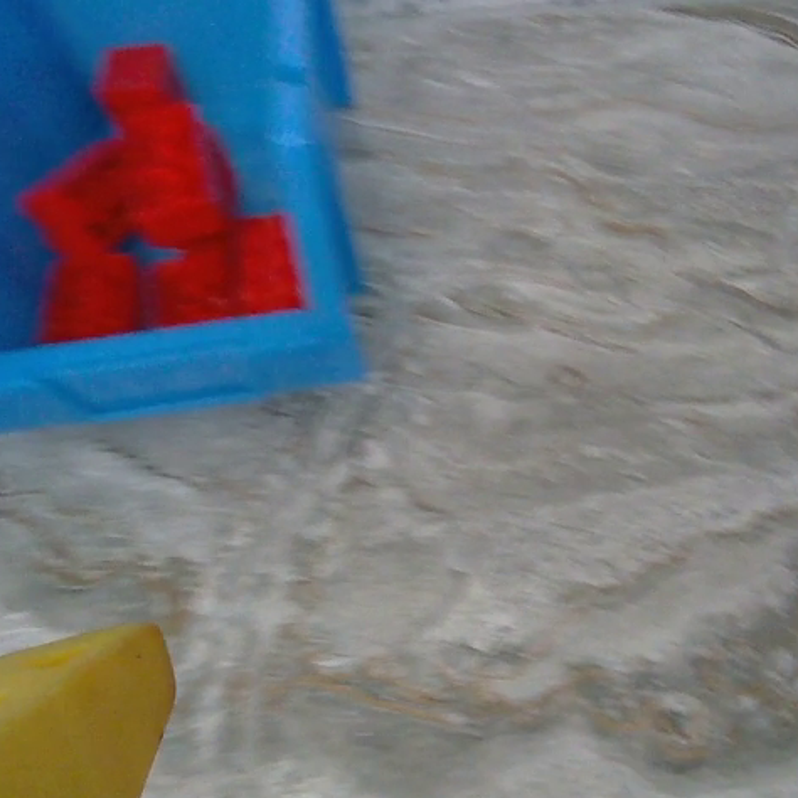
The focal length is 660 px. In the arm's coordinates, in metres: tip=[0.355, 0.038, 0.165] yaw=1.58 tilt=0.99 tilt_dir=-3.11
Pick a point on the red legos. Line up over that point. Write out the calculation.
Red legos: at (159, 221)
Spot straight below the gripper: (517, 736)
Gap right in the picture ≈ -0.144 m
Gap up in the picture ≈ 0.196 m
Picture right, in the arm's axes = (cos(yaw), sin(yaw)) = (cos(1.58), sin(1.58)) = (-0.009, 1.000)
Picture up, in the arm's axes = (-sin(yaw), cos(yaw)) = (-1.000, -0.009)
Move = gap right × picture right + gap up × picture up = -0.144 × (-0.009, 1.000) + 0.196 × (-1.000, -0.009) = (-0.195, -0.146) m
Goal = tip + move = (0.355, 0.038) + (-0.195, -0.146) = (0.160, -0.108) m
Length of the move = √((-0.195)² + (-0.146)²) = 0.244 m
Already lined up (within 0.02 m)? 0.244 ≥ 0.02, so no
